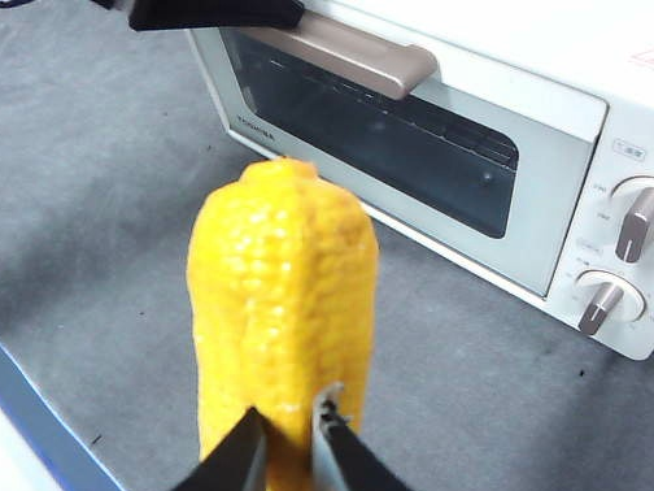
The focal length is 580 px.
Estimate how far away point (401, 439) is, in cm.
38.2
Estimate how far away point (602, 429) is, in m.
0.361
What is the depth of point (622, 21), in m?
0.245
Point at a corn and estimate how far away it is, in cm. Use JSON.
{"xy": [283, 247], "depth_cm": 11.5}
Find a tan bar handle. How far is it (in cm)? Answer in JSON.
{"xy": [389, 68], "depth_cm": 27.6}
